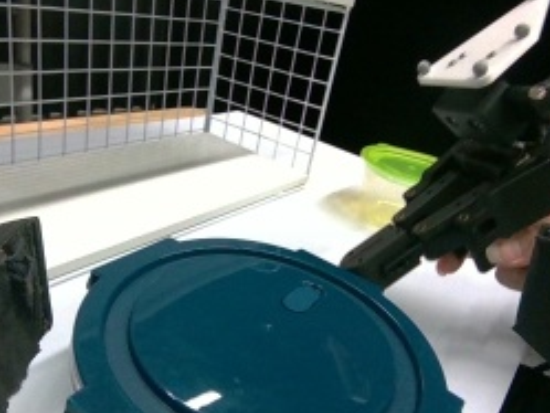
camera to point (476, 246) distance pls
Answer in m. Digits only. 0.255
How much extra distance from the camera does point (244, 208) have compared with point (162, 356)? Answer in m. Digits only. 0.289
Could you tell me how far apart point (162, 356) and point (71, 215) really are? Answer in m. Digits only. 0.222
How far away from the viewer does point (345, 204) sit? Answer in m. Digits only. 0.528
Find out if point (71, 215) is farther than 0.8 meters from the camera No
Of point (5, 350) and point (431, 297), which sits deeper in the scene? point (431, 297)
